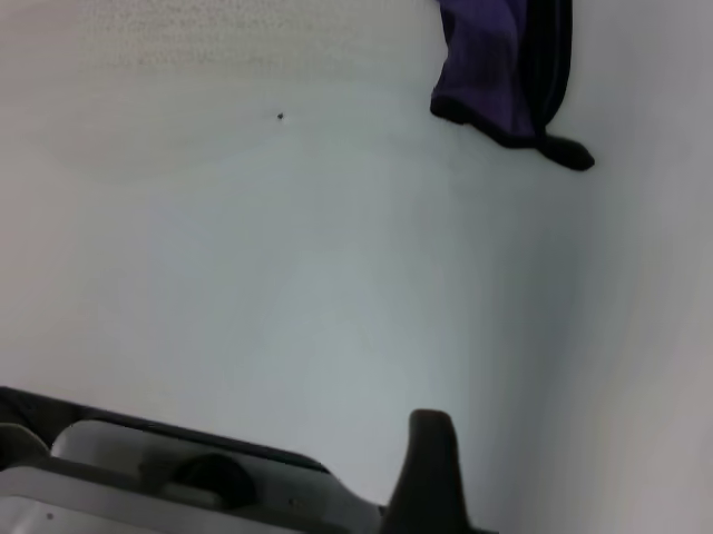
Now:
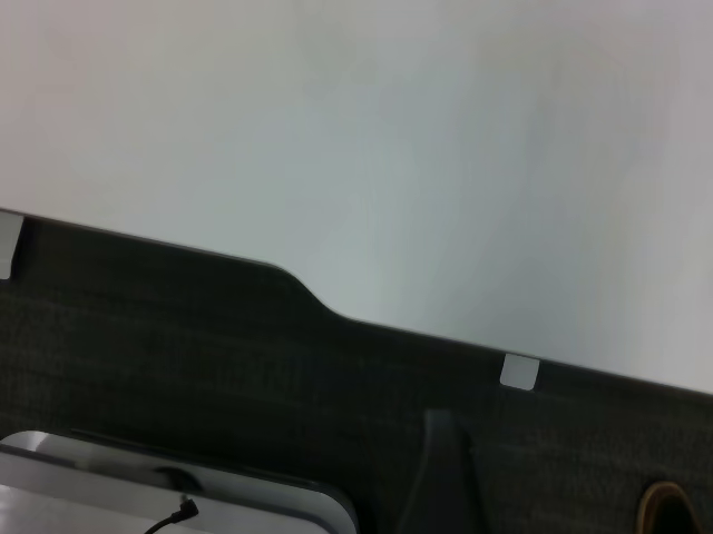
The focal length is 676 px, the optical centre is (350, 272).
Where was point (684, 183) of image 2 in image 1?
[685, 400]
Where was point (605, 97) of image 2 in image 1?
[619, 316]
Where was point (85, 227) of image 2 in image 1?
[138, 422]
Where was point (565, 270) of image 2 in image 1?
[568, 476]
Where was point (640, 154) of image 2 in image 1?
[646, 372]
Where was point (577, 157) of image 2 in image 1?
[587, 373]
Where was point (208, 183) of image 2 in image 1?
[246, 386]
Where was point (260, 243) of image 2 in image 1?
[293, 441]
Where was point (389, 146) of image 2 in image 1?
[411, 356]
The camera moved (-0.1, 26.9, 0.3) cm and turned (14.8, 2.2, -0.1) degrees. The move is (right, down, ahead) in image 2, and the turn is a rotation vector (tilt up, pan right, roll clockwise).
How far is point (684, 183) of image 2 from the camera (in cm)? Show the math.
Match in image 1: (685, 400)
Lens distortion: small
Without the rotation = (685, 400) rotated by (-14.8, -2.2, 0.1) degrees = (680, 591)
Disparity in y = 591 - 183 = 408 px
Pixels from centre = 591 - 272 = 319 px
Depth = (focal length · move down - pixels from centre · move ahead) / disparity = (676 · 26.9 - 319 · 0.3) / 408 = (18184.4 - 95.7) / 408 = 18088.7 / 408 = 44.3 cm
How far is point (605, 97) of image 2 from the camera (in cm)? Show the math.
Match in image 1: (619, 316)
Lens distortion: small
Without the rotation = (619, 316) rotated by (-14.8, -2.2, 0.1) degrees = (602, 497)
Disparity in y = 497 - 97 = 400 px
Pixels from centre = 497 - 272 = 225 px
Depth = (focal length · move down - pixels from centre · move ahead) / disparity = (676 · 26.9 - 225 · 0.3) / 400 = (18184.4 - 67.5) / 400 = 18116.9 / 400 = 45.3 cm
